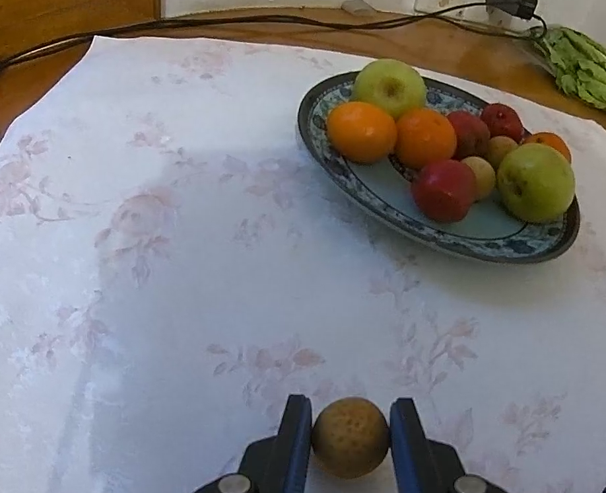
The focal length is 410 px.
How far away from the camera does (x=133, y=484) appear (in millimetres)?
105

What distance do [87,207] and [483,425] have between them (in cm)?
19.8

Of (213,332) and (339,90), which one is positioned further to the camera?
(339,90)

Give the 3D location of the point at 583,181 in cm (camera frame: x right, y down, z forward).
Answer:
(22.1, -6.1, 26.6)

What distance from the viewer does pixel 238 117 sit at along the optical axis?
236 millimetres

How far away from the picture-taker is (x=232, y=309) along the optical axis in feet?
0.499

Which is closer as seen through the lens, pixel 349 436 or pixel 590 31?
pixel 349 436

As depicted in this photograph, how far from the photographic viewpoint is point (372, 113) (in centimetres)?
19.6

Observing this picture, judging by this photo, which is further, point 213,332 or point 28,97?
point 28,97

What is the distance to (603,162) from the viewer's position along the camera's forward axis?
0.298 m

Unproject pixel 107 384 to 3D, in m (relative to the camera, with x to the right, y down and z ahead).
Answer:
(-0.070, 0.046, 0.125)

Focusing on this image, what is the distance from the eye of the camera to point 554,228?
199mm

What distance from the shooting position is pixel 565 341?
0.537 ft

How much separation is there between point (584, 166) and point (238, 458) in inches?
13.40

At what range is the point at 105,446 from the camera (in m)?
0.111

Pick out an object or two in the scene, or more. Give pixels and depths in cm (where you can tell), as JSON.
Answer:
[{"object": "blue-patterned plate", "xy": [496, 250]}, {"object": "floral tablecloth", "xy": [166, 250], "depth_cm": 16.6}, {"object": "speckled brown fruit", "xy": [350, 438], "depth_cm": 10.5}]

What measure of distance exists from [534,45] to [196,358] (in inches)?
21.44

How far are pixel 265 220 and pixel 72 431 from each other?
0.390 ft
